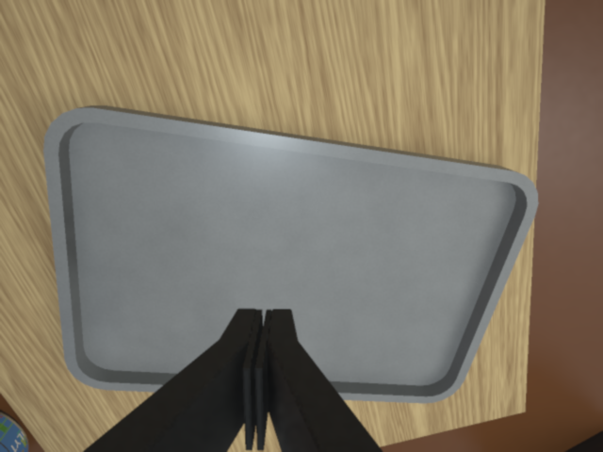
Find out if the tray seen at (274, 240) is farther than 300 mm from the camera No.
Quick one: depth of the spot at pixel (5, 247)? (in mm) Approximately 147 mm.
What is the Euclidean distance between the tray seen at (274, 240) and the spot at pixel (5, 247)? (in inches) Approximately 4.3 in.
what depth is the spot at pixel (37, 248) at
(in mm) Approximately 149 mm.
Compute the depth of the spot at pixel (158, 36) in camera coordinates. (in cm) Approximately 12.4 cm.
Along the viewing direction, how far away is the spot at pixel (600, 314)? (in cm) Approximately 19.5 cm.
